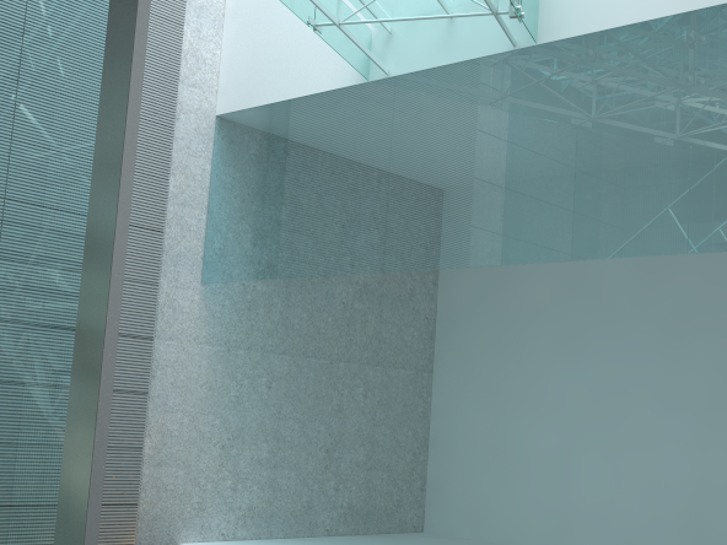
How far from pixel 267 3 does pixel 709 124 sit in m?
3.16

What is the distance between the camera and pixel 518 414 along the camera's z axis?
776cm

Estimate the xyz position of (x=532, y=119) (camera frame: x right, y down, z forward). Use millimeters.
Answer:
(812, -734, 5210)

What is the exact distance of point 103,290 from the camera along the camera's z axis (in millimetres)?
1954

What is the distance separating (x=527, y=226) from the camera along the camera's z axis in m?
5.14

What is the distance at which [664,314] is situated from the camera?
709 centimetres

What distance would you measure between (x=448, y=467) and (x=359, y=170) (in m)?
3.02

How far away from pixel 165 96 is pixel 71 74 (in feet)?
14.2

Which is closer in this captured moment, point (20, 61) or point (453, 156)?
point (20, 61)

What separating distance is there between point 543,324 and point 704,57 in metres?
3.37

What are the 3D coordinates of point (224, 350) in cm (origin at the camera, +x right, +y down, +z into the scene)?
(-87, 49, 688)

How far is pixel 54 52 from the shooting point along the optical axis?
221 centimetres

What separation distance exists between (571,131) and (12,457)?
11.5 ft

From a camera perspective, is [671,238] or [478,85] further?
[478,85]

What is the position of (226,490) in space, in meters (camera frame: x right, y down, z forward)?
(-0.86, 1.36, 6.84)

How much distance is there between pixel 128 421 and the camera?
6.11 metres

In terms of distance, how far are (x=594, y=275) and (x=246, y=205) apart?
2.52m

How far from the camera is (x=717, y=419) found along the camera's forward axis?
673cm

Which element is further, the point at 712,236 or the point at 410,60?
the point at 410,60

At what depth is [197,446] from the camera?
21.9 ft

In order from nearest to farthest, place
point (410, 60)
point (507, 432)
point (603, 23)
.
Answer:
1. point (603, 23)
2. point (410, 60)
3. point (507, 432)

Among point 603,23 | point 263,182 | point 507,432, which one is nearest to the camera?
point 603,23

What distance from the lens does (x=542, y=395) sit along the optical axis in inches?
301
